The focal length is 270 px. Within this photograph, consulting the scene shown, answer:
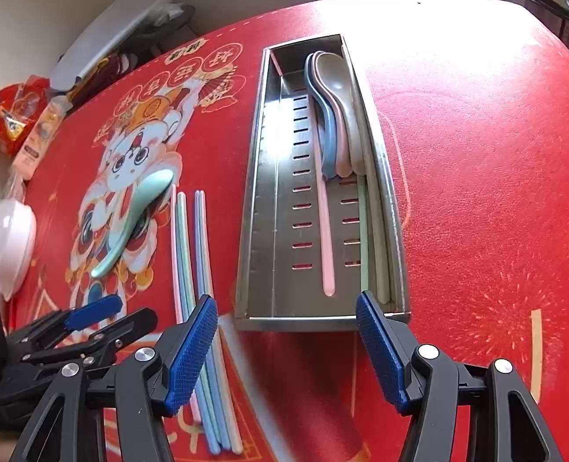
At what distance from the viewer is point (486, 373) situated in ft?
0.205

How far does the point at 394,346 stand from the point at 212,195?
0.209 meters

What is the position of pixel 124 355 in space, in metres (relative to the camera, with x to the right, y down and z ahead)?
(-0.156, 0.121, 0.212)

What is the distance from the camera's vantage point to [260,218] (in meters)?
0.187

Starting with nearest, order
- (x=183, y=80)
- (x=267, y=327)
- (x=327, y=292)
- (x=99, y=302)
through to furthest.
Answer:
(x=267, y=327)
(x=327, y=292)
(x=99, y=302)
(x=183, y=80)

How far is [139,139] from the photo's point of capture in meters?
0.339

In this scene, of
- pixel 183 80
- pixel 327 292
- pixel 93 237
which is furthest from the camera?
pixel 183 80

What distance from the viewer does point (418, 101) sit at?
0.706ft

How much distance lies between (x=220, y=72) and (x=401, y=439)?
45.3 cm

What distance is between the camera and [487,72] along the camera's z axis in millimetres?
202

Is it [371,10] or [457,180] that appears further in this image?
[371,10]

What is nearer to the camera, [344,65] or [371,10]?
[344,65]

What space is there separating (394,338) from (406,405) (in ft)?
0.088

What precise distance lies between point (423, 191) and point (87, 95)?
3.174 feet

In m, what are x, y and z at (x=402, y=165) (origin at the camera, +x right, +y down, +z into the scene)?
(0.093, -0.052, 0.197)

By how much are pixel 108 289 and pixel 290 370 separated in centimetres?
21.8

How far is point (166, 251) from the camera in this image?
0.240 meters

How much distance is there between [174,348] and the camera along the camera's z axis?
8.1 cm

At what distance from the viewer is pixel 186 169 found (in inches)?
10.78

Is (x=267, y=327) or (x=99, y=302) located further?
(x=99, y=302)

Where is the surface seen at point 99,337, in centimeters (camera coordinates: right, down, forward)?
(-11.7, 6.6, 13.3)

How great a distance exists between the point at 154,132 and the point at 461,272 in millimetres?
385

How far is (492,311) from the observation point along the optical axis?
0.136 m
